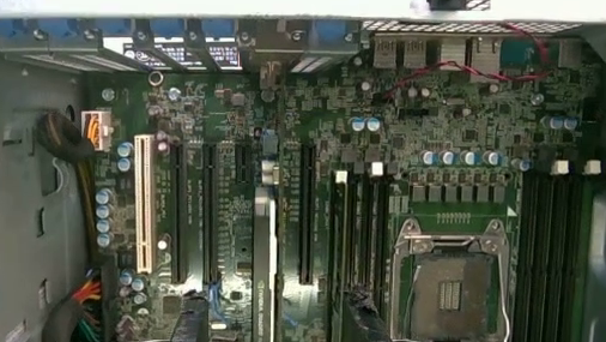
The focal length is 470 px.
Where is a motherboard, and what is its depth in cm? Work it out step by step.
Position in the image: (395, 175)
Edge pixels: (119, 268), (585, 210)
Size in the image = √((585 - 119)² + (268 - 210)²) = 470 px
True size ≈ 30.3 cm
Distance = focal length × true size / size in the image = 470 × 30.3 / 470 = 30.3 cm
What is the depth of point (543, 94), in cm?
29.6
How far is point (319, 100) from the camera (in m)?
0.30
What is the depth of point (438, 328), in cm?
30.9
